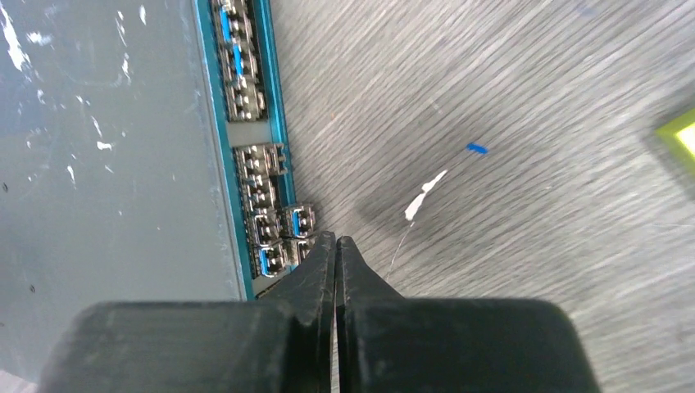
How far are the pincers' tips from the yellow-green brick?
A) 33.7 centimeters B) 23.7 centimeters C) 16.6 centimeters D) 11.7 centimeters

D

